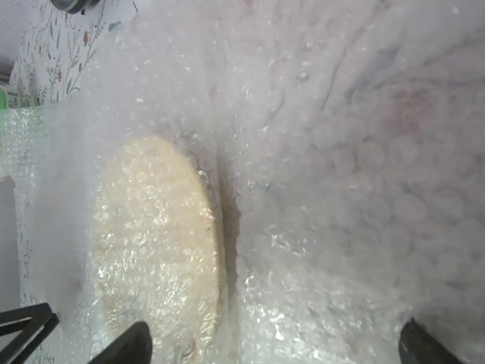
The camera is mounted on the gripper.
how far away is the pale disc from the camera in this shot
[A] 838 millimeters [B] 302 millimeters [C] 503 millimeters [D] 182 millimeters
D

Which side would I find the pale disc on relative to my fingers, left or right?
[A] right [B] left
B

